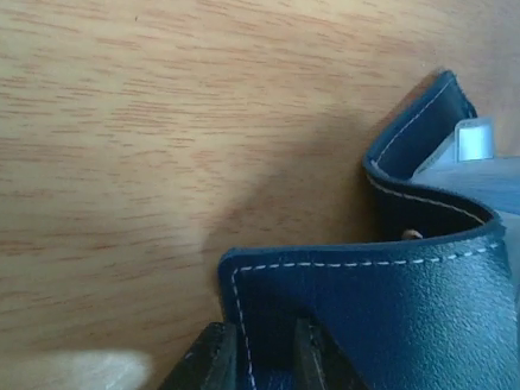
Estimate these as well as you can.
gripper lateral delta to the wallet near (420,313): 3.0 cm to the right
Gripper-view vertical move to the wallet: up
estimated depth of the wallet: 8.9 cm
